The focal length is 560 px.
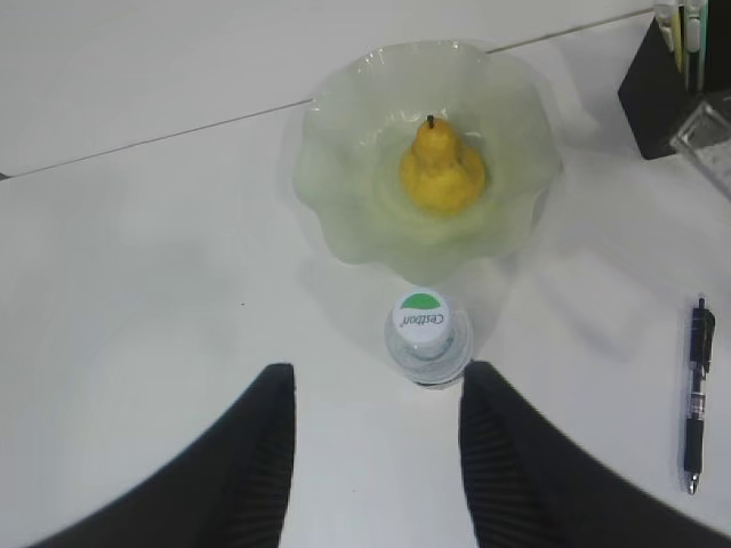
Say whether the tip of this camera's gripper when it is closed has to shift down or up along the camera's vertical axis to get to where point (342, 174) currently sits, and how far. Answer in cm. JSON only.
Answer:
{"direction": "up", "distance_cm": 10.6}

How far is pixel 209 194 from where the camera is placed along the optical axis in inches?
21.60

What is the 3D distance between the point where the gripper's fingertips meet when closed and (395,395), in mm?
358

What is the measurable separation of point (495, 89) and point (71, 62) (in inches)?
18.12

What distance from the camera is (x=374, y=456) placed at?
0.456 meters

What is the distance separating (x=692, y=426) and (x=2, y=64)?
0.767m

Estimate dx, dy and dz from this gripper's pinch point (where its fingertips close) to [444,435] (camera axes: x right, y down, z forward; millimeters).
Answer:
(61, 113, 332)

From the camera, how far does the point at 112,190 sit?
567 mm

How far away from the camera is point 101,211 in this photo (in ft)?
1.843

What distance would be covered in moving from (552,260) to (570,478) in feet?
1.396

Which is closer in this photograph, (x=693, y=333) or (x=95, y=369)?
(x=693, y=333)

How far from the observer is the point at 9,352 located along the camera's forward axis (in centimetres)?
53.4

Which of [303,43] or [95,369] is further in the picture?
[303,43]

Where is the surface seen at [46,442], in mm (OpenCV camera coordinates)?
(-284, 166, 503)

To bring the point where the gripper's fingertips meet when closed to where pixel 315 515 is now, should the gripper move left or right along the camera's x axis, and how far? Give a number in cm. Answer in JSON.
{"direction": "left", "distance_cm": 4.2}

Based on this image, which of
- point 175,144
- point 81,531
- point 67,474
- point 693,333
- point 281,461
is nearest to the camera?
point 81,531

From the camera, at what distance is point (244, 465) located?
0.079m

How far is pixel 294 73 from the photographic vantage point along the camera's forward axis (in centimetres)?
57.5

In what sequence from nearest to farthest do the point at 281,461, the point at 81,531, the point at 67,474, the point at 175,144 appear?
the point at 81,531, the point at 281,461, the point at 67,474, the point at 175,144

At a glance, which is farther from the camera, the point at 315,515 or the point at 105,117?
the point at 105,117

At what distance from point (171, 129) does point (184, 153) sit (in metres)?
0.033

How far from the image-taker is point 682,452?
425mm

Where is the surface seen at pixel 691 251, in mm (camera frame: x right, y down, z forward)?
(267, -3, 466)

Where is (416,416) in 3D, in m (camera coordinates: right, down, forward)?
(0.041, 0.131, 0.460)

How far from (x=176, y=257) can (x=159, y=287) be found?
0.032m

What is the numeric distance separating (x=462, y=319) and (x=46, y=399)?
1.311ft

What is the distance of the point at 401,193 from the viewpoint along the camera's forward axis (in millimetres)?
509
